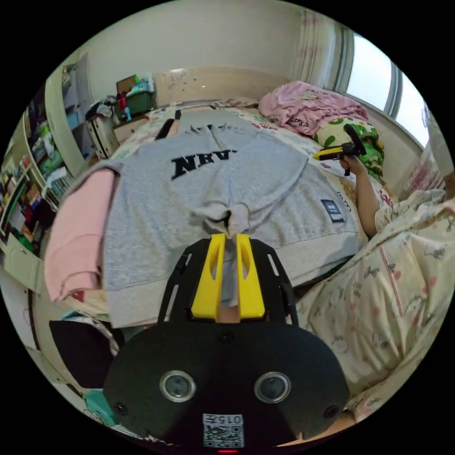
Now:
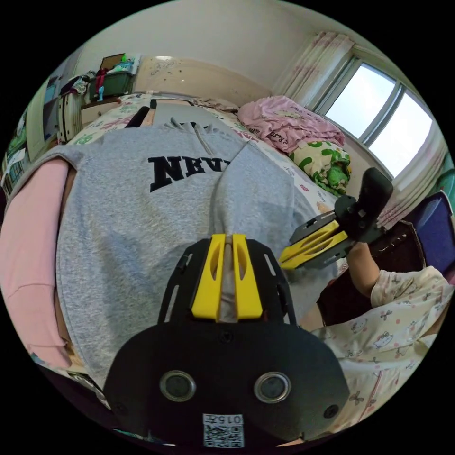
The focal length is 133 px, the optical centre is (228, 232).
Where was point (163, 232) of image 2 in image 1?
[176, 203]
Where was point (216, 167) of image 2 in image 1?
[225, 157]
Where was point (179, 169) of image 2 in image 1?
[194, 163]
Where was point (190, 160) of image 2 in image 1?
[203, 156]
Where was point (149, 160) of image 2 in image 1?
[172, 161]
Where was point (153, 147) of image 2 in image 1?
[175, 151]
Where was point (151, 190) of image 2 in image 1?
[172, 179]
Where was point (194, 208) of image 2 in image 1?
[200, 187]
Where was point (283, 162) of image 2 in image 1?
[302, 144]
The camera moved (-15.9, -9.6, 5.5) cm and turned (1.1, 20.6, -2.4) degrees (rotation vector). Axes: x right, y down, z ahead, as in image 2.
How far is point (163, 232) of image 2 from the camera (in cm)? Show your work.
In image 1: (176, 203)
Lens distortion: too large to triangulate
Depth ≈ 27.0 cm
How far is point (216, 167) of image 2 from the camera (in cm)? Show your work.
In image 1: (225, 157)
Lens distortion: too large to triangulate
Depth ≈ 48.5 cm
